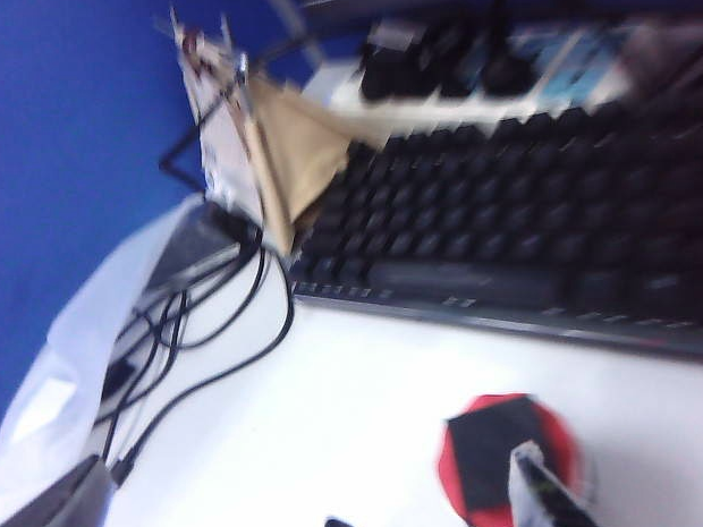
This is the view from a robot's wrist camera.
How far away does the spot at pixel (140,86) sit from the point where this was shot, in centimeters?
48.2 cm.

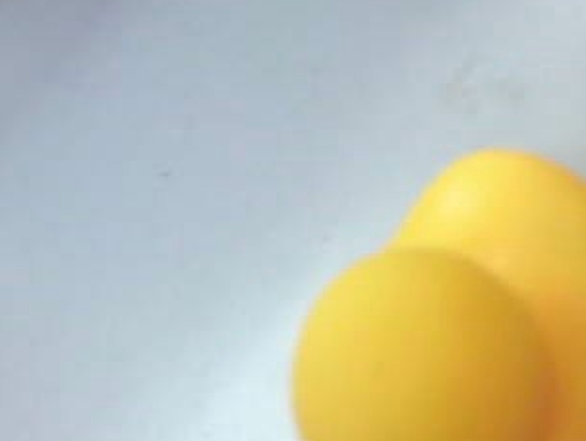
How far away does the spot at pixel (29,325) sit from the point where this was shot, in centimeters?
19.7 cm.

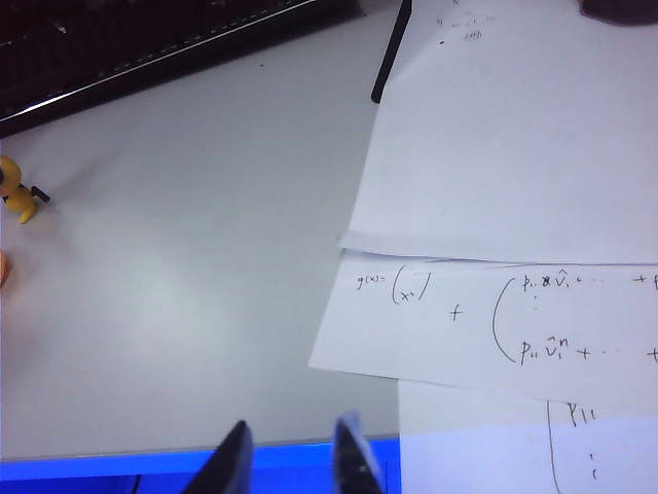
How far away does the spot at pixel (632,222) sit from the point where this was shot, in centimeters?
21.2 cm.

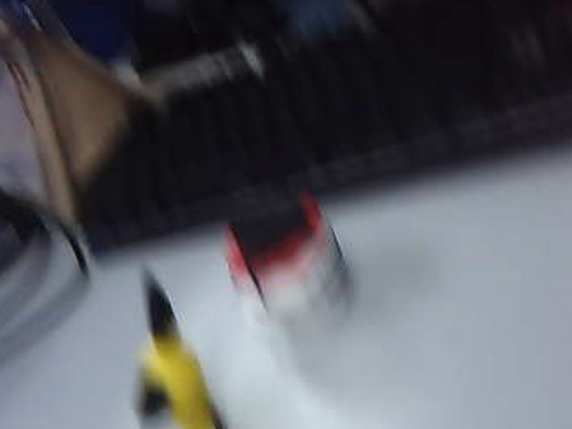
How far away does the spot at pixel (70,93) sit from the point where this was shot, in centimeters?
58.0 cm.

